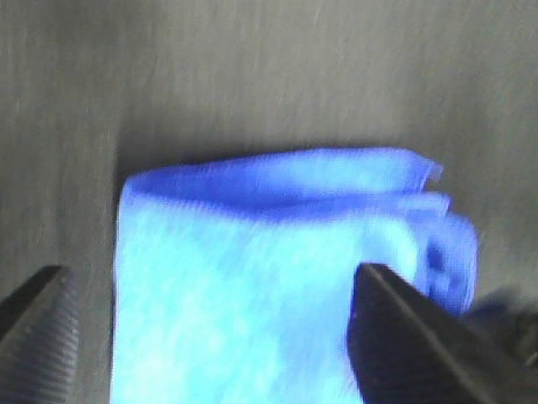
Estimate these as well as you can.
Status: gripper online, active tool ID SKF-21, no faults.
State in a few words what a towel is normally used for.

Drying or wiping things

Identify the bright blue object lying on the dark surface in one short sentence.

It is a folded piece of cloth, likely a towel.

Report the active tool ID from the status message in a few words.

Tool ID SKF-21

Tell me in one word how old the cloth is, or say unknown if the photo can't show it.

Unknown

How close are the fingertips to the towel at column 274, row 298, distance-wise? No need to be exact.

0.13 meters

